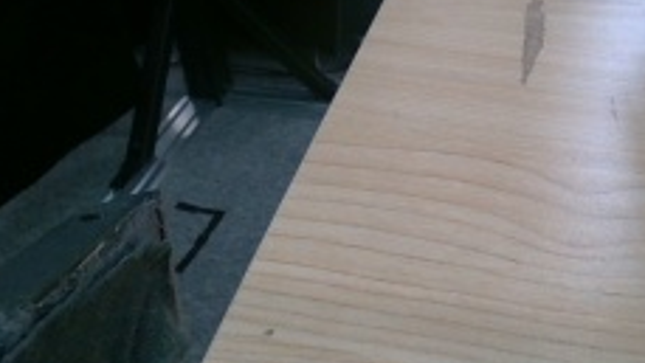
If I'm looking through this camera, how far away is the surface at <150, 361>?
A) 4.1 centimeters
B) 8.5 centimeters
B)
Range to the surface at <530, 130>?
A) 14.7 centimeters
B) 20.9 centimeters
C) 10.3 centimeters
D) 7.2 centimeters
B)
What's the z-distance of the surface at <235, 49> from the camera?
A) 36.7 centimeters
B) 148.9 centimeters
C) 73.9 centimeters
B)
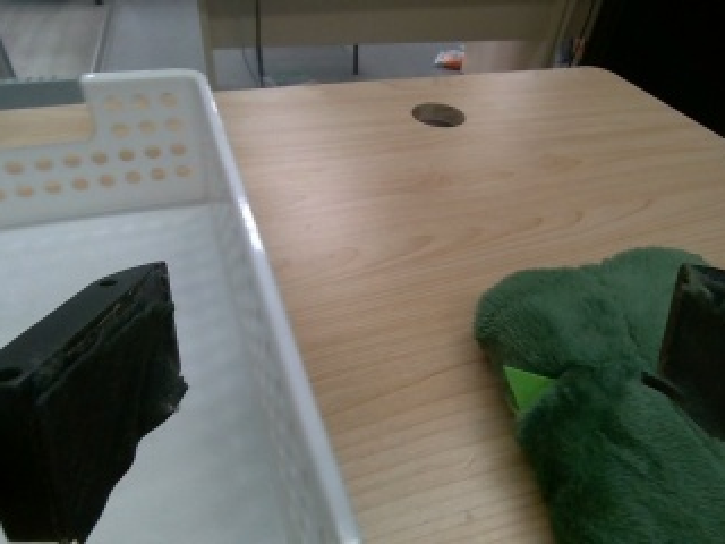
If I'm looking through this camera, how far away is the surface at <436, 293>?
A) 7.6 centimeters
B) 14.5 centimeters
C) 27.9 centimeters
C)
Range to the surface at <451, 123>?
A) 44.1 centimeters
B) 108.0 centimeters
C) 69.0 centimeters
A)
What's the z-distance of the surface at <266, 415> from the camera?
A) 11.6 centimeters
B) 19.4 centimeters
B)
